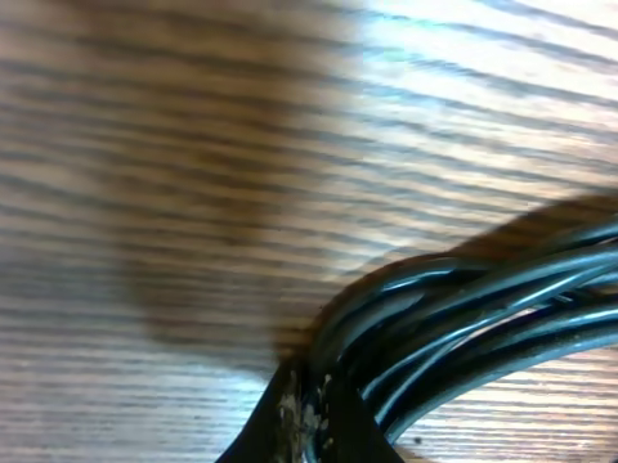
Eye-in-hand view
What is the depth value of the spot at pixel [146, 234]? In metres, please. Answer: 0.082 metres, roughly.
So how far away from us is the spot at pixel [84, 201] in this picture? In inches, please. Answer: 3.1 inches from the camera.
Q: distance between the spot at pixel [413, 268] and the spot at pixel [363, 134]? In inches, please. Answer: Roughly 1.2 inches in a straight line.
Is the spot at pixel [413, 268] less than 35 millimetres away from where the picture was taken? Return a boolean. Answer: False
